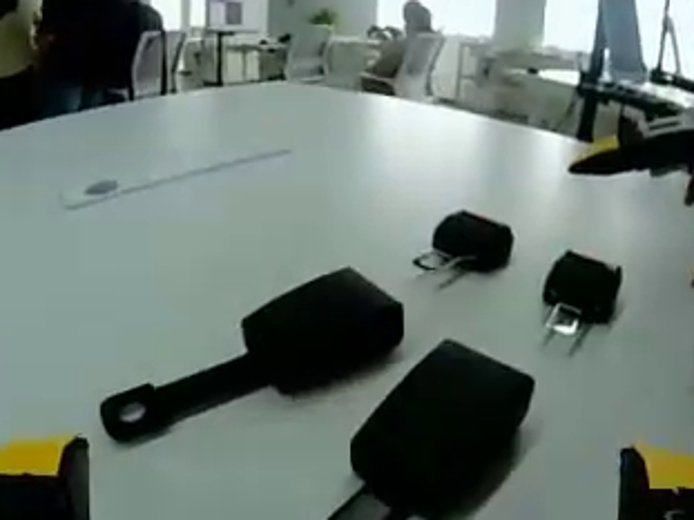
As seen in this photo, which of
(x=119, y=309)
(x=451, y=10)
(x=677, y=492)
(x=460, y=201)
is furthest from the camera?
(x=451, y=10)

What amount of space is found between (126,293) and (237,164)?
0.27 metres

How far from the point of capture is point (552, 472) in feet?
0.59

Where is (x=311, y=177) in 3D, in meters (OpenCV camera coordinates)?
(-0.037, -0.085, 0.485)

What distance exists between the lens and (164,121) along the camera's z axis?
71.5 centimetres

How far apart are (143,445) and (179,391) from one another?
0.104ft

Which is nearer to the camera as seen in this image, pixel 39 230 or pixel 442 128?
pixel 39 230

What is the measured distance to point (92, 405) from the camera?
0.659 ft

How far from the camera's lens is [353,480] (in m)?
0.18

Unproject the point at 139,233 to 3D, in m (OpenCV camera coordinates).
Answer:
(-0.169, -0.020, 0.360)

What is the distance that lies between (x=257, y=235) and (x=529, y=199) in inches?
10.85

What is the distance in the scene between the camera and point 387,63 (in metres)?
3.37

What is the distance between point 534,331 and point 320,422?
142 millimetres

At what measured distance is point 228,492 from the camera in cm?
17.0

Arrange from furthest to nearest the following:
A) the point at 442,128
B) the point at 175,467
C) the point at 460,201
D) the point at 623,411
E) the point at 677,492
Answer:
the point at 442,128 > the point at 460,201 > the point at 623,411 > the point at 175,467 > the point at 677,492

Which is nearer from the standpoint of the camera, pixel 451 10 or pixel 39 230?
pixel 39 230

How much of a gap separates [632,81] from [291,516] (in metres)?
1.11

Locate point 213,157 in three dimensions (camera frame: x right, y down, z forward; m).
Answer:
(-0.162, -0.122, 0.545)

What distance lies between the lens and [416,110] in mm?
827

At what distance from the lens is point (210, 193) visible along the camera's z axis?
1.449 feet

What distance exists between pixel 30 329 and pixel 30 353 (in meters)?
0.02

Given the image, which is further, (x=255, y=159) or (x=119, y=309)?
(x=255, y=159)

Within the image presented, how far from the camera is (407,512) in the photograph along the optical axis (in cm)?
16.1
